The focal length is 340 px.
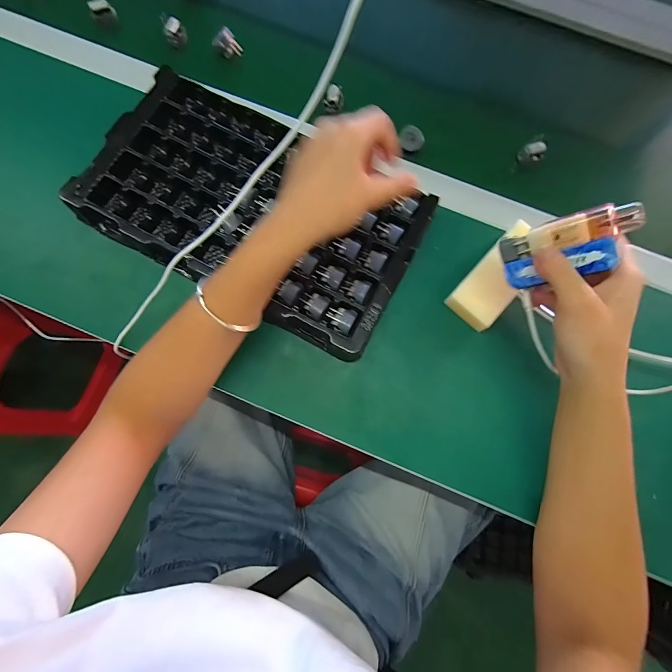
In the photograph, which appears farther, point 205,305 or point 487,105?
point 487,105

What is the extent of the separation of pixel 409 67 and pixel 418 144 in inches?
14.04

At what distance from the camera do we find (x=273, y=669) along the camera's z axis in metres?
0.234

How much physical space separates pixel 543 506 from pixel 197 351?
35.6 centimetres

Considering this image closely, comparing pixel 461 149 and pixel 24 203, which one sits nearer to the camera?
pixel 24 203

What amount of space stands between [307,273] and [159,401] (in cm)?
18.7

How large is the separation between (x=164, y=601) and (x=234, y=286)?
23.8 centimetres

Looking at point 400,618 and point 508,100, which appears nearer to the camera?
point 400,618

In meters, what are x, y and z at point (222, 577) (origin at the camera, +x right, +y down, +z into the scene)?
(-0.122, 0.260, 0.366)

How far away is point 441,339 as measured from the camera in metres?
0.370

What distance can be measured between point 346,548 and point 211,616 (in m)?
0.216

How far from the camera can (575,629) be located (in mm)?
287

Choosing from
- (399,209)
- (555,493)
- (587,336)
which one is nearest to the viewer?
(587,336)

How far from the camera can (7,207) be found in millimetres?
488

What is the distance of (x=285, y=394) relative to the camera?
366 millimetres

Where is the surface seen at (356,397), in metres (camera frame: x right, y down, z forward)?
(0.022, 0.067, 0.370)

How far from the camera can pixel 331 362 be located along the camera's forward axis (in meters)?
0.371

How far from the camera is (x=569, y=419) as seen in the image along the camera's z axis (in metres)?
0.293

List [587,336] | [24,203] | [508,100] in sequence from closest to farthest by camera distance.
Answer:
[587,336], [24,203], [508,100]

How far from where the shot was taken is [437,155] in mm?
716

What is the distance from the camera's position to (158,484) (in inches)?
19.67

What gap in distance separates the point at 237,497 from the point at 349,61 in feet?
2.484

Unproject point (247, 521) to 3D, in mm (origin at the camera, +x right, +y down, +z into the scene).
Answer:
(-111, 233, 427)
